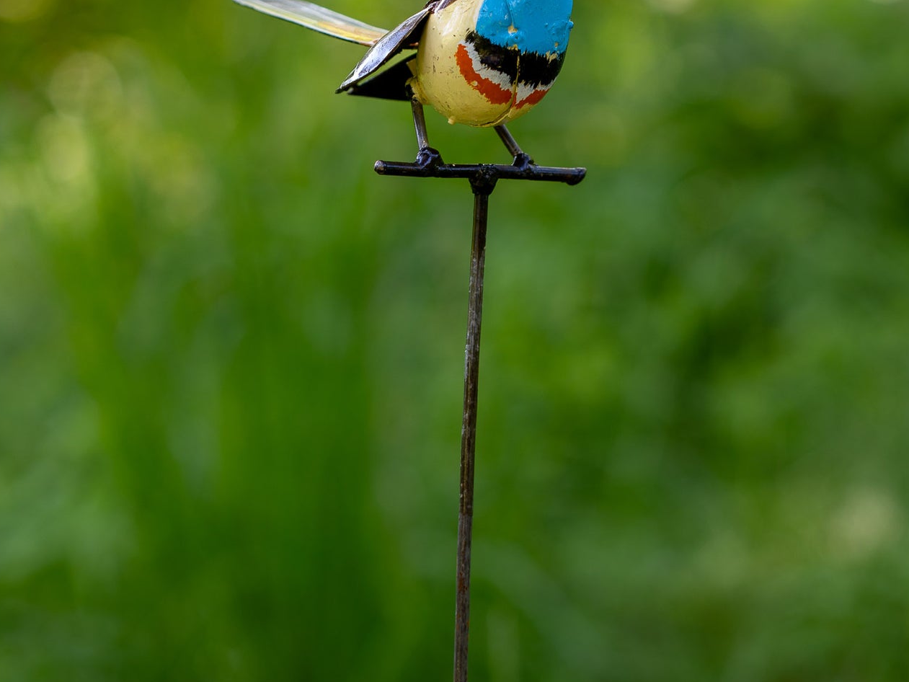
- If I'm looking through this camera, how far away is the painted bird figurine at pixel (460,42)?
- about 39.7 inches
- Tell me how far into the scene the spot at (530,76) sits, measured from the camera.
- about 40.3 inches
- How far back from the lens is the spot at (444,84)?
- about 40.3 inches
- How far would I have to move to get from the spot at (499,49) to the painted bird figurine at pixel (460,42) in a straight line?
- about 0.8 inches
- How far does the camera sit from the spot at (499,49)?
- about 39.7 inches
